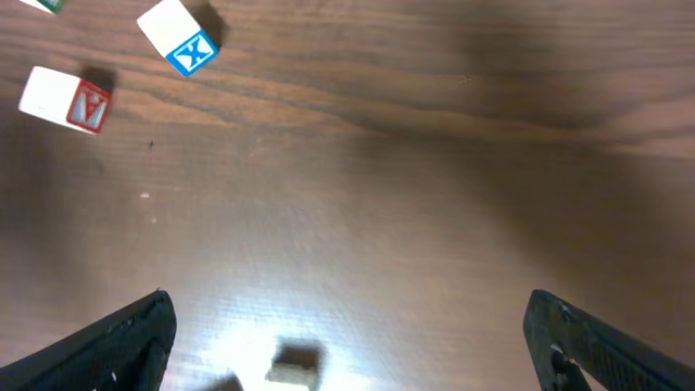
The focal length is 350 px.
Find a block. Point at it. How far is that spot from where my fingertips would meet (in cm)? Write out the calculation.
Where the fingertips would meet: pixel (343, 323), depth ~ 9.5 cm
Block: pixel (181, 42), depth ~ 21.7 cm
Ahead = object depth - fingertip depth = 21.7 - 9.5 = 12.2 cm
Right of the fingertips ~ -10.0 cm
Down from the fingertips ~ -12.8 cm
Distance = sqrt(ahead**2 + right**2 + down**2) = sqrt(12.2**2 + (-10.0)**2 + (-12.8)**2) = 20.3 cm
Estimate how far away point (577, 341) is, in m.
0.07
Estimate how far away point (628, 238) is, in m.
0.22
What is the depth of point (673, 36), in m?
0.23
